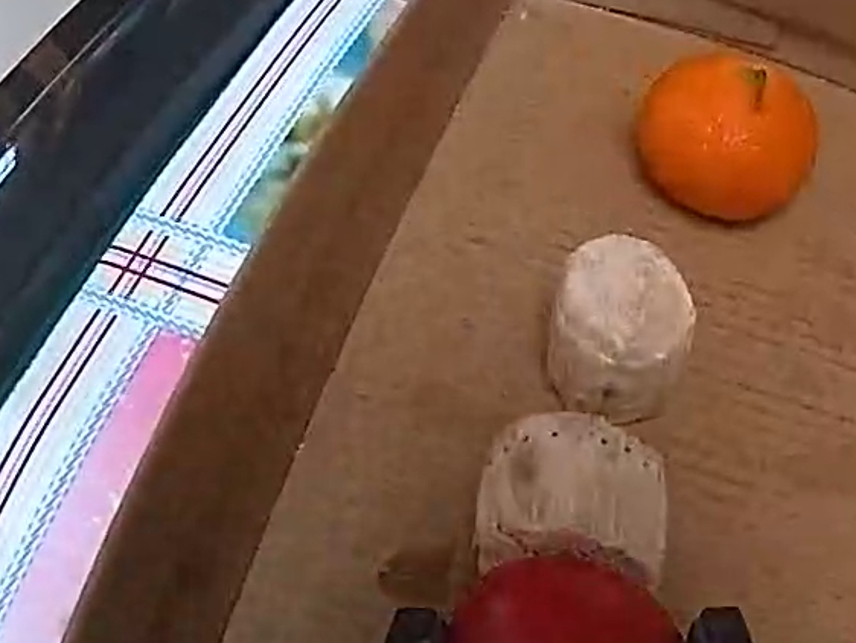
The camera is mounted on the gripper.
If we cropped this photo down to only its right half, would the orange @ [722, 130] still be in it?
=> Yes
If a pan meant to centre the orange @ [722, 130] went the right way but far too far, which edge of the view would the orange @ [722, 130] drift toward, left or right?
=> Left
